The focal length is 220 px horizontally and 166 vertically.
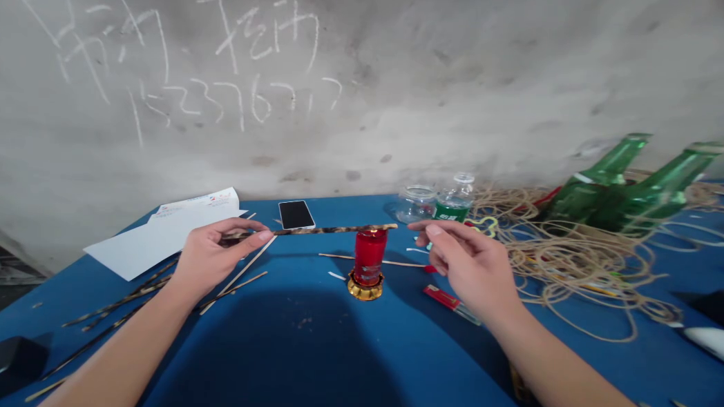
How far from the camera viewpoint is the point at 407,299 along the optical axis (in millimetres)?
360

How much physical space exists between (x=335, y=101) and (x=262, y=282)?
1.843ft

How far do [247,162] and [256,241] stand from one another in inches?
18.31

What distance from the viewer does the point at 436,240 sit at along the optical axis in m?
0.248

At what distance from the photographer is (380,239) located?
10.79 inches

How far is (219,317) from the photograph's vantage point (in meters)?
0.282

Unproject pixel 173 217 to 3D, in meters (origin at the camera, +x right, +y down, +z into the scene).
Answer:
(-0.518, 0.052, 0.511)

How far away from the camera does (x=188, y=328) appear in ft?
0.855

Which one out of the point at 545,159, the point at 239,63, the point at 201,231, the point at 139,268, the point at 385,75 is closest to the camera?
the point at 201,231

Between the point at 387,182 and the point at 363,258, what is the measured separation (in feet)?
1.573

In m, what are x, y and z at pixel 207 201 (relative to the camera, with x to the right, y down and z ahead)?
(-0.476, -0.008, 0.592)

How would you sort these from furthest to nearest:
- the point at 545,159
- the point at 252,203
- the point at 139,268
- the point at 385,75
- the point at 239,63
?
the point at 545,159, the point at 252,203, the point at 385,75, the point at 239,63, the point at 139,268

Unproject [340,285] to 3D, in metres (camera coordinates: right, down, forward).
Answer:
(-0.038, 0.182, 0.365)

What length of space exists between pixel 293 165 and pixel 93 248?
0.542 meters

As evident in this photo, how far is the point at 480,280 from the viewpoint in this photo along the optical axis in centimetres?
23.1

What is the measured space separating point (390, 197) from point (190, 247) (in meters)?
0.571

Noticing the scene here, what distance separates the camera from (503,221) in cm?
60.2

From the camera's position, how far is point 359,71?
1.635 ft

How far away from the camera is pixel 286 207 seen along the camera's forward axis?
0.588 m

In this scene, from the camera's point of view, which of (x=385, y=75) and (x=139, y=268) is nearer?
(x=139, y=268)

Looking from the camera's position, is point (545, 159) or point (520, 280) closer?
point (520, 280)

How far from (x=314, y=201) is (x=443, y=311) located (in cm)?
45.2

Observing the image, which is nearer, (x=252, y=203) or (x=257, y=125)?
(x=257, y=125)
